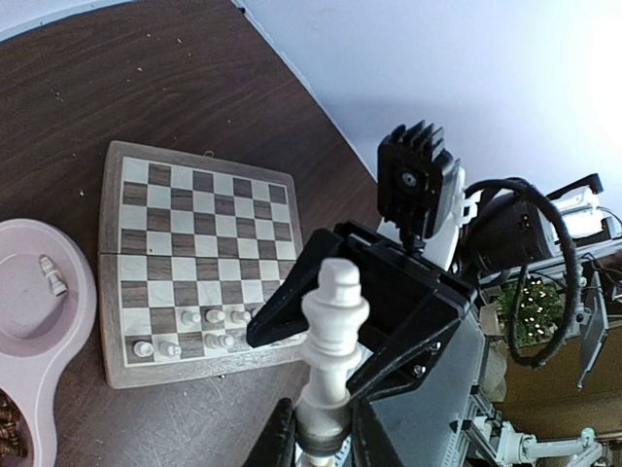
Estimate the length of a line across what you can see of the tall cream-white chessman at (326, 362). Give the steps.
Real size ≈ 1.4 cm
Endpoints: (305, 361), (357, 364)
Size in the image = sqrt((357 - 305)^2 + (364 - 361)^2) = 52 px
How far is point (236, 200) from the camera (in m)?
0.438
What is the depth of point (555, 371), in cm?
203.6
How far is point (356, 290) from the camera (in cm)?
7.9
